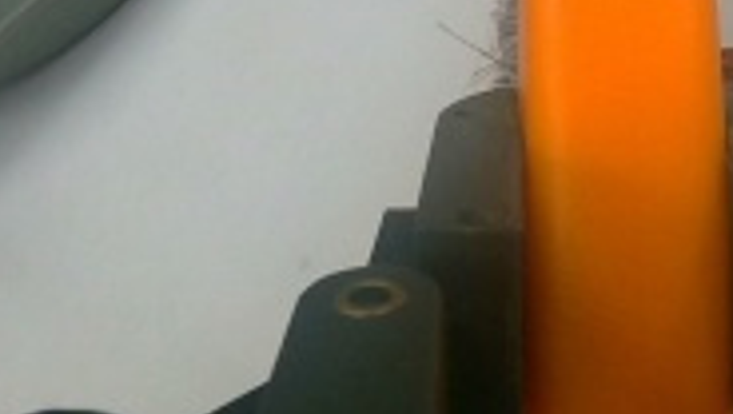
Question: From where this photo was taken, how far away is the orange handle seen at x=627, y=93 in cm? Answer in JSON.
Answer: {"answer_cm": 7.5}

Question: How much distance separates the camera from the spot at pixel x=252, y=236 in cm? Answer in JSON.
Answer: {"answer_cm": 23.8}

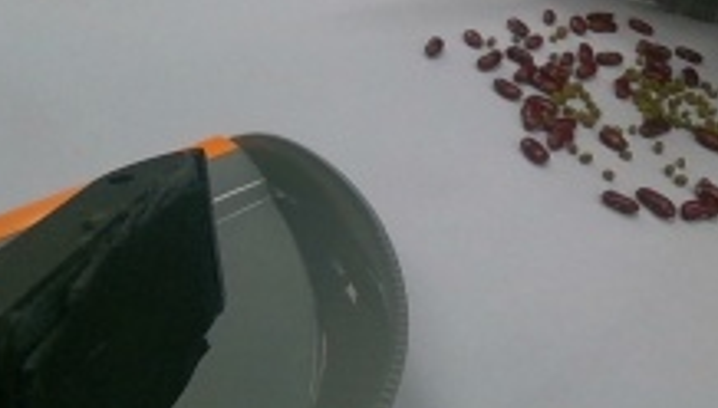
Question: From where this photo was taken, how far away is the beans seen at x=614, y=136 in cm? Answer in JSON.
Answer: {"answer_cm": 29.8}

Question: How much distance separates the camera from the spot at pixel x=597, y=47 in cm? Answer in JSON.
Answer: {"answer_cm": 36.3}

